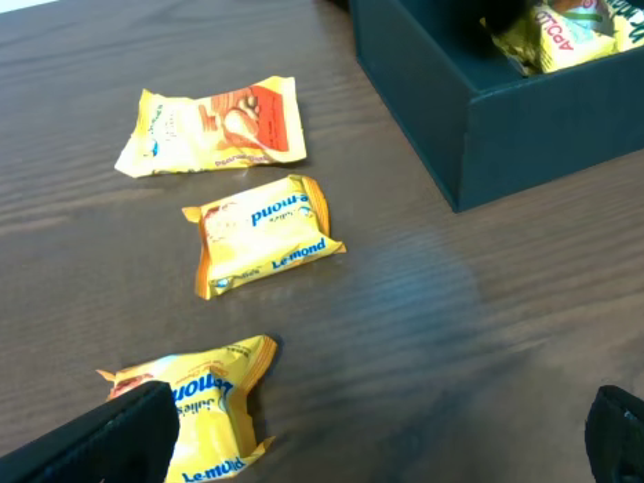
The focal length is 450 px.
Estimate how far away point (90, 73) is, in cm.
38.8
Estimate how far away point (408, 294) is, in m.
0.233
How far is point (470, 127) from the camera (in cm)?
21.0
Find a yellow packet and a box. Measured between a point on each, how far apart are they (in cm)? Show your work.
Yellow packet: at (262, 227), depth ≈ 23.9 cm
Box: at (505, 131), depth ≈ 22.0 cm
Difference across the image ≈ 13.2 cm
Depth difference = 23.9 − 22.0 = 1.9 cm
Total distance = √(difference across the image² + depth difference²) = √(13.2² + 1.9²) = 13.3 cm
